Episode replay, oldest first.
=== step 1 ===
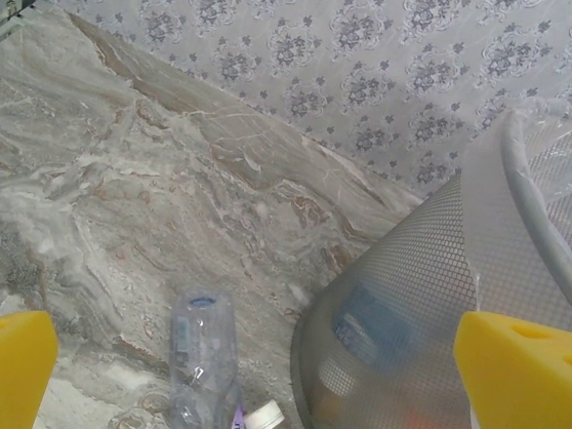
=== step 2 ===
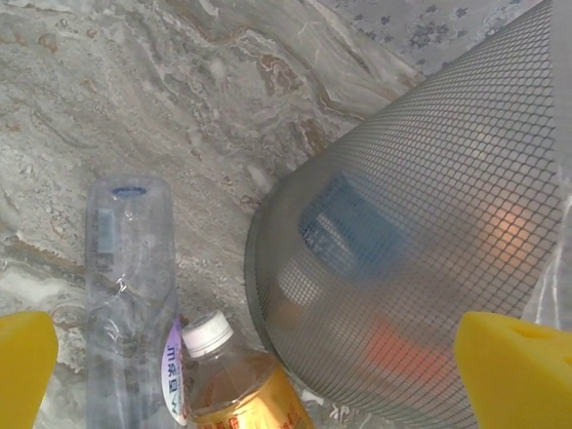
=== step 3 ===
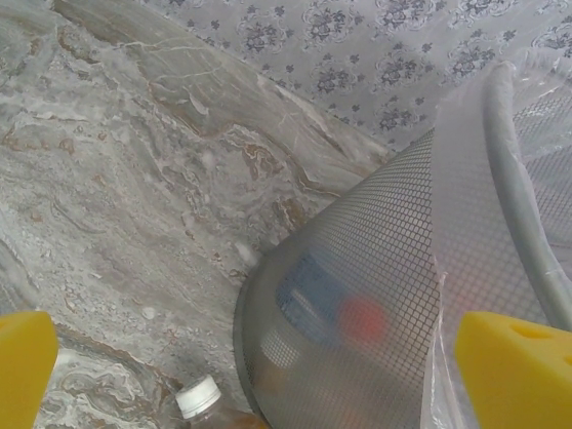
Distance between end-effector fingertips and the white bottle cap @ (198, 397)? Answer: 22.6 cm
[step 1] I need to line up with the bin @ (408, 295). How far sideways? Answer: 10.5 cm right
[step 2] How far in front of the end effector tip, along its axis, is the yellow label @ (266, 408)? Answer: 8.5 cm
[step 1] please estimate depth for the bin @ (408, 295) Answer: 27.1 cm
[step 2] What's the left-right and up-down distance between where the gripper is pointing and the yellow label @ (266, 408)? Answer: 0.8 cm right, then 14.7 cm down
